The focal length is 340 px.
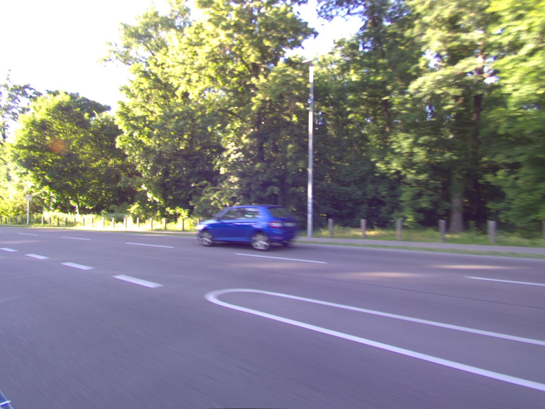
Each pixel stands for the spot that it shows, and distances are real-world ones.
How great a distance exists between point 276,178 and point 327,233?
360 inches

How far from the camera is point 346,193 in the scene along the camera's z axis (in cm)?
1992

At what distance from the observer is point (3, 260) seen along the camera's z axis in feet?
31.2

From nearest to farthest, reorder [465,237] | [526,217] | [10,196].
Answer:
[465,237] → [526,217] → [10,196]

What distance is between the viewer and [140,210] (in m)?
27.2

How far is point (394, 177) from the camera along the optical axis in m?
18.7

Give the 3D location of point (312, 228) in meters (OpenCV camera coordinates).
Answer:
(1.14, 0.67, 10.01)

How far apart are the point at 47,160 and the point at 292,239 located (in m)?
32.7

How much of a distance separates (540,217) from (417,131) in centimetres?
632

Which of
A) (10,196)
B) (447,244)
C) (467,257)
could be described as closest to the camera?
(467,257)

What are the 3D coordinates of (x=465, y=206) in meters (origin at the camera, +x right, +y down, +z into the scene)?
(9.81, 0.09, 18.23)

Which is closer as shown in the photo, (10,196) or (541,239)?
(541,239)

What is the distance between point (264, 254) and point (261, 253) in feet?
0.79

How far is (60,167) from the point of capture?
99.1ft

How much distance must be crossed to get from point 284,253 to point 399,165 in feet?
33.0

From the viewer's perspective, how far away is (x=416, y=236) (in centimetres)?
1576

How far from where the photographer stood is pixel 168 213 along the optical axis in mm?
27374

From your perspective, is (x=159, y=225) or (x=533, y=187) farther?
(x=159, y=225)

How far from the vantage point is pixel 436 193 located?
58.8 feet

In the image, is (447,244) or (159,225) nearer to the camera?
(447,244)

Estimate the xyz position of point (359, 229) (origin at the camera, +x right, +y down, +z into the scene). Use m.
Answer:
(4.63, 1.31, 18.54)

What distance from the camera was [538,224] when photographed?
15.4 metres

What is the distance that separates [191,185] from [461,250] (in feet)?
68.2
